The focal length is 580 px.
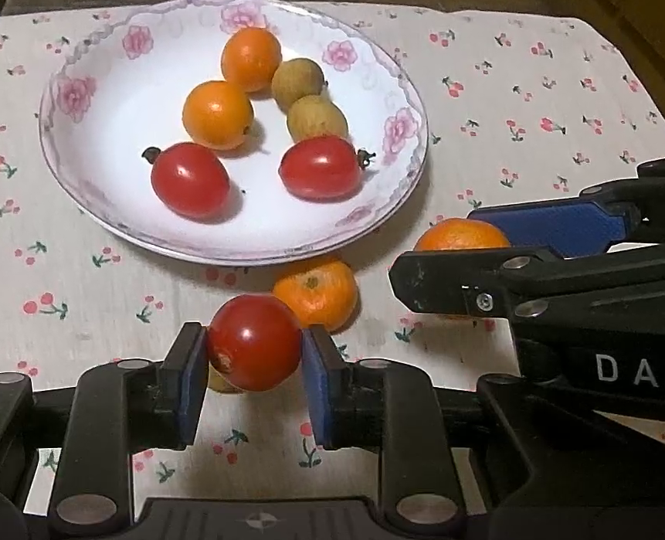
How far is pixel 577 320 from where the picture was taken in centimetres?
10.0

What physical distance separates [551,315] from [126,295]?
0.589 feet

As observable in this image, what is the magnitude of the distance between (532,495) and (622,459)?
0.67 inches

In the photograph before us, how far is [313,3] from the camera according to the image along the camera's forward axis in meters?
0.362

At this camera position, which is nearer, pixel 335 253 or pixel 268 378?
pixel 268 378

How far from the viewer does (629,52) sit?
0.785m

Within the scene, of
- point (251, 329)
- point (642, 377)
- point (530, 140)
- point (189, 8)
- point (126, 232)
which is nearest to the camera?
point (642, 377)

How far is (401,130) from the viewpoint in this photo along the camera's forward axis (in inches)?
10.93

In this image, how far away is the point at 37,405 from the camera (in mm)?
92

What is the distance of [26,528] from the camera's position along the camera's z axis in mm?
55

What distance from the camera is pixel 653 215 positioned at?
15.9 cm

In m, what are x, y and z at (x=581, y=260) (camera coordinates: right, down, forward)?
(0.056, -0.001, 0.122)

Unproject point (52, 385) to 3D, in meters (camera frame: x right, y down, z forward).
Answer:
(-0.107, 0.048, 0.203)

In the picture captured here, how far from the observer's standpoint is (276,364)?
0.489 ft

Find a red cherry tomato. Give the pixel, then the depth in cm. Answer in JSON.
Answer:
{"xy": [253, 342], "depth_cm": 14.7}

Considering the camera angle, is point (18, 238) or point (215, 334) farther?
point (18, 238)

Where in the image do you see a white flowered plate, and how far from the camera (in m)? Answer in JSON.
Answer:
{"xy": [100, 147], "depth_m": 0.255}

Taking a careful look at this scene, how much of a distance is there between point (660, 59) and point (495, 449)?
2.813 ft

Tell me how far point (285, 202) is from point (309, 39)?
110 mm
